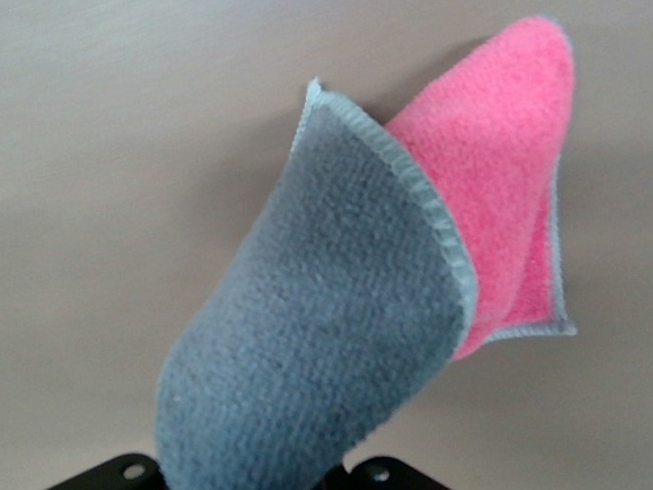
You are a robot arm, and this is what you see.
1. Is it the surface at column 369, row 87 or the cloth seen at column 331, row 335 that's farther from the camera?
the surface at column 369, row 87
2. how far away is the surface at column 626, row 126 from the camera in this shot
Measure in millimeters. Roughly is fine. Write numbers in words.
one hundred eighty-nine millimetres
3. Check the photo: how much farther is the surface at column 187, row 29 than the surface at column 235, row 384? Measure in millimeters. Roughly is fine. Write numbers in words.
seventy-six millimetres
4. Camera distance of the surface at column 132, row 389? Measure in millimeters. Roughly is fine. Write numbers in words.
two hundred eighteen millimetres
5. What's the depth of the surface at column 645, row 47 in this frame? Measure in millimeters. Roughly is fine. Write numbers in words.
one hundred eighty-one millimetres
